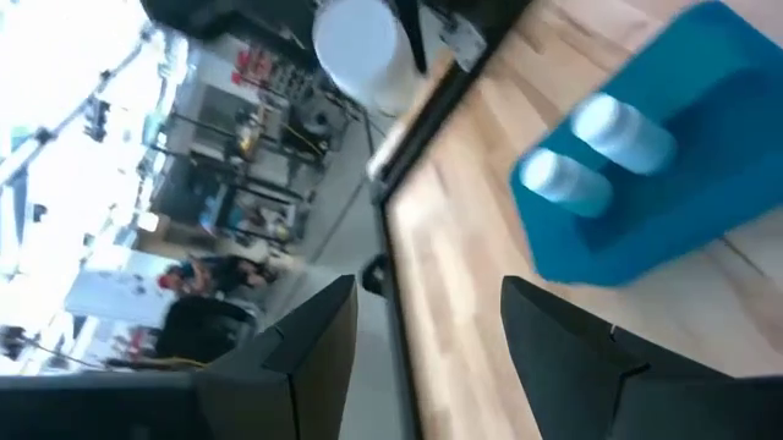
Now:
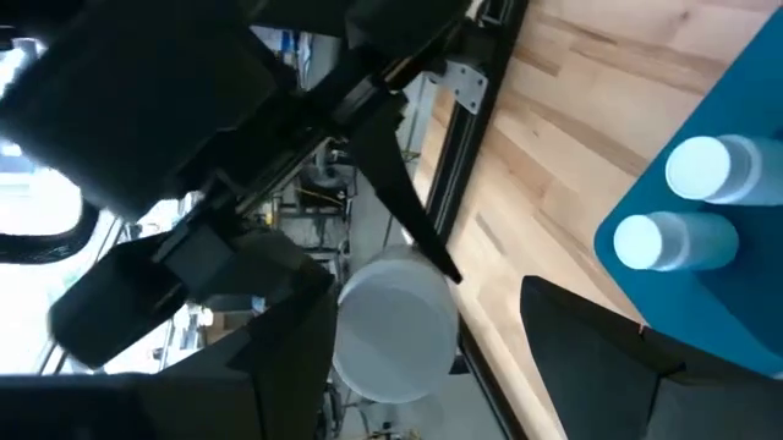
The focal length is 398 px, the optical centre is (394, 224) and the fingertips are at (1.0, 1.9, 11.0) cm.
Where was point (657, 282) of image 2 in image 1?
[545, 213]
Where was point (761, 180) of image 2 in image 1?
[636, 141]
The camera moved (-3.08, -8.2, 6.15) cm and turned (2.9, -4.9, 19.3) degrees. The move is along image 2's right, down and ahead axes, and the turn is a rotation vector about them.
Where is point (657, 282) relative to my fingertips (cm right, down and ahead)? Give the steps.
In image 1: (545, 213)
Lens distortion: small
Without the rotation = (545, 213) rotated by (-2.9, 4.9, -19.3) degrees = (575, 176)
Disparity in y = 176 − 282 = -106 px
Pixels from centre = 176 − 224 = -48 px
Depth = (focal length × move down − pixels from centre × move ahead) ÷ disparity = (398 × (-8.2) − (-48) × 6.15) ÷ (-106) = (-3263.6 − (-295.2)) ÷ (-106) = -2968.4 ÷ (-106) = 28.0 cm
Right of the camera ≈ 18.8 cm
Down from the camera ≈ 4.2 cm
From the fingertips = (right, down, depth) − fingertips = (18.8, 4.2, 28.0) − (1.0, 1.9, 11.0) = (17.8, 2.3, 17.0) cm
If I closed now, would that point be between the fingertips? no
